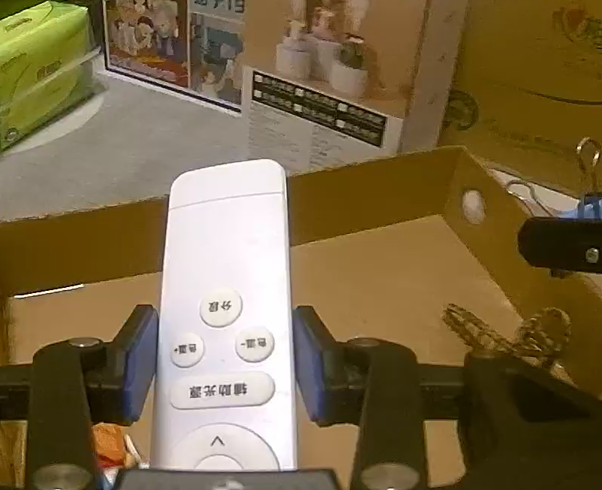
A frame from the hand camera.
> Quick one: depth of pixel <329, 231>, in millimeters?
393mm
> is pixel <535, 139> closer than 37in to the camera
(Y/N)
Y
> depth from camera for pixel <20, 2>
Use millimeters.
442mm
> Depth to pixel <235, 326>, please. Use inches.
5.6in
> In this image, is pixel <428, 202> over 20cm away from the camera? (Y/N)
Y
